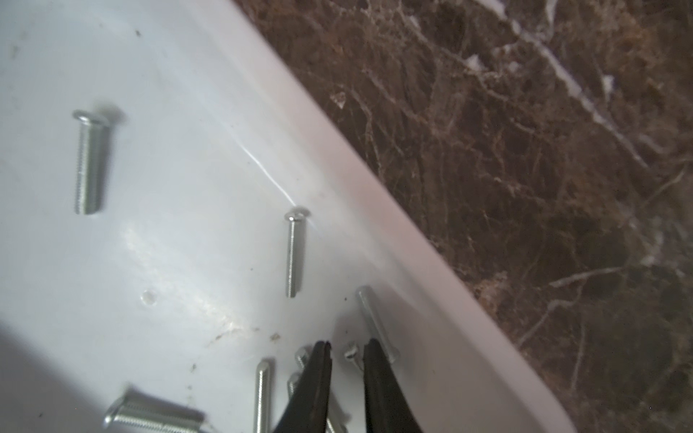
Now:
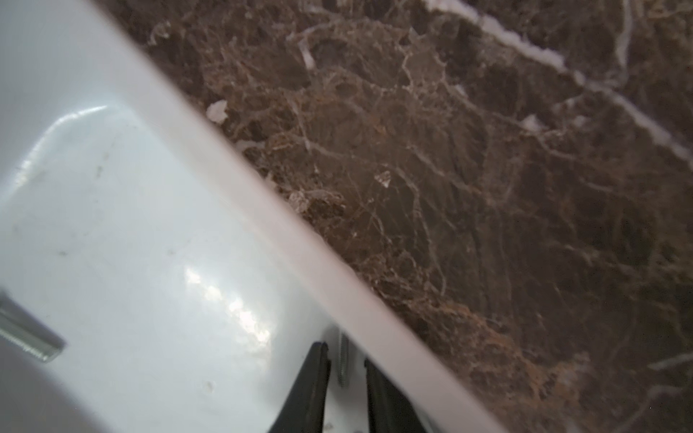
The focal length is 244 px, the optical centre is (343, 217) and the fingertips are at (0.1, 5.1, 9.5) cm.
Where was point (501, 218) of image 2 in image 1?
[443, 148]
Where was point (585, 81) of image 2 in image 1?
[520, 31]
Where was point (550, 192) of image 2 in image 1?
[486, 128]
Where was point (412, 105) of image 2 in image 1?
[369, 29]
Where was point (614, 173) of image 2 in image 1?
[537, 117]
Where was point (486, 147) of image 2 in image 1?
[434, 80]
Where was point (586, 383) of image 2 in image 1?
[503, 298]
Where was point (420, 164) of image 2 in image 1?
[374, 89]
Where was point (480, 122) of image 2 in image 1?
[430, 56]
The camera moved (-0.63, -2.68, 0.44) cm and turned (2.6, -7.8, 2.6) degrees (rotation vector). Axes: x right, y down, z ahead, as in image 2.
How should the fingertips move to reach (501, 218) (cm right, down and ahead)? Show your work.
Same point in image 1: (443, 148)
Lens distortion: small
Without the rotation = (443, 148) rotated by (-2.6, 7.8, -2.6) degrees = (479, 150)
Shift in y = 150 - 218 = -68 px
Pixels from centre = 150 - 217 = -67 px
Depth = (focal length · move down - pixels from centre · move ahead) / shift = (244 · (-2.68) - (-67) · 0.44) / (-68) = (-653.92 - (-29.48)) / (-68) = -624.44 / (-68) = 9.2 cm
Right of the camera = (x - centre x) · depth / focal length = (501 - 343) · 9.2 / 244 = 6.0 cm
Down from the camera = (y - centre y) · depth / focal length = (218 - 217) · 9.2 / 244 = 0.0 cm
Offset = (right, down, depth) - fingertips = (6.0, 0.0, 9.2) - (0.1, 5.1, 9.5) = (5.9, -5.1, -0.3) cm
Would the fingertips close on that exact spot? no
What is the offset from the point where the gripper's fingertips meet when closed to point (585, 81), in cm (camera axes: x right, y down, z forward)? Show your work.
Same point in image 1: (520, 31)
Lens distortion: small
Without the rotation = (520, 31) rotated by (-2.6, 7.8, -2.6) degrees = (559, 19)
Shift in y = 19 - 81 = -62 px
Pixels from centre = 19 - 217 = -198 px
Depth = (focal length · move down - pixels from centre · move ahead) / shift = (244 · (-2.68) - (-198) · 0.44) / (-62) = (-653.92 - (-87.12)) / (-62) = -566.8 / (-62) = 9.1 cm
Right of the camera ≈ 9.1 cm
Down from the camera ≈ -4.8 cm
Offset = (right, down, depth) - fingertips = (9.1, -4.8, 9.1) - (0.1, 5.1, 9.5) = (9.0, -9.9, -0.4) cm
Would the fingertips close on that exact spot? no
